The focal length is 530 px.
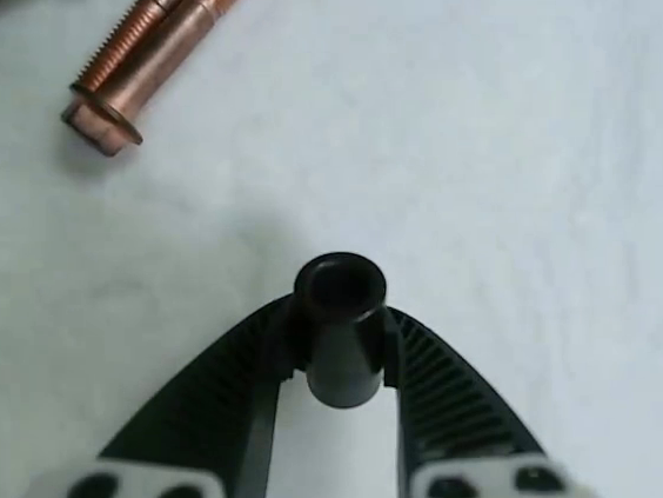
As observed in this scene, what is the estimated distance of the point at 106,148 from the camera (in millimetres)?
133

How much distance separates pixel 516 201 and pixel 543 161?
1.4 centimetres

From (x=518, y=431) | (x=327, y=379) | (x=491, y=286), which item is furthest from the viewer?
(x=491, y=286)

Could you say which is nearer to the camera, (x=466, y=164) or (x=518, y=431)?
(x=518, y=431)

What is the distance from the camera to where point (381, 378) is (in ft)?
0.429

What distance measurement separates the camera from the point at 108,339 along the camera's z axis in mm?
141

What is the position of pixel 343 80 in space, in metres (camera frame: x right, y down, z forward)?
(0.003, -0.047, 0.148)

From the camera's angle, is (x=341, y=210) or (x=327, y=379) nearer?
(x=327, y=379)

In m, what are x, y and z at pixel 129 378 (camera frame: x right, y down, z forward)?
(-0.052, 0.033, 0.140)

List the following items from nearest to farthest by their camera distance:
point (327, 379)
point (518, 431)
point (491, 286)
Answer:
point (518, 431) < point (327, 379) < point (491, 286)

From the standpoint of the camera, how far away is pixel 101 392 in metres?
0.140

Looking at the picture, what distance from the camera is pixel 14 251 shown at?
14.2 cm

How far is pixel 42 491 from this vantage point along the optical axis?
0.245 feet

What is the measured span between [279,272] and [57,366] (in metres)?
0.061

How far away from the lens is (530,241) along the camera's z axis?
146 millimetres

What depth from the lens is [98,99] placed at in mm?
130

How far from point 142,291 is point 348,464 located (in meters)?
0.070

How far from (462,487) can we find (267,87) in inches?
4.43

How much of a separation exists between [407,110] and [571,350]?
81 mm

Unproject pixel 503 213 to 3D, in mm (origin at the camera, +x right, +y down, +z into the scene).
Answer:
(48, -10, 146)

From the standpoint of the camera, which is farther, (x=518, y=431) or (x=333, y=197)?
(x=333, y=197)

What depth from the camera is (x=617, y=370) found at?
143 mm

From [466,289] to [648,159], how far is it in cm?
6.6
